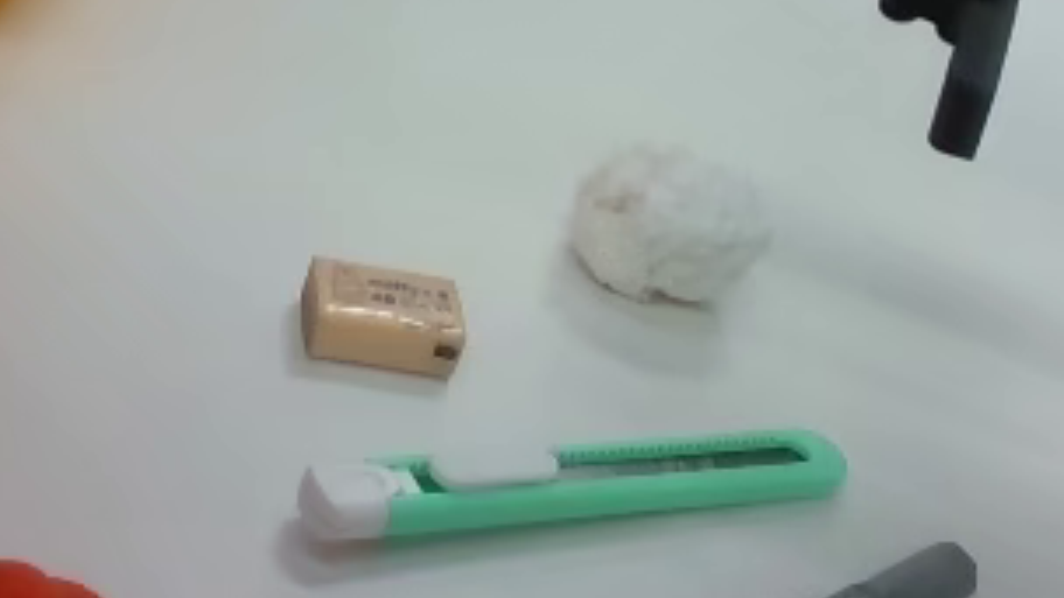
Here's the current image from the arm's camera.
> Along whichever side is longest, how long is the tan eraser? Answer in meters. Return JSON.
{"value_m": 0.033}
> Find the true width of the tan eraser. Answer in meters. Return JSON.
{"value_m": 0.021}
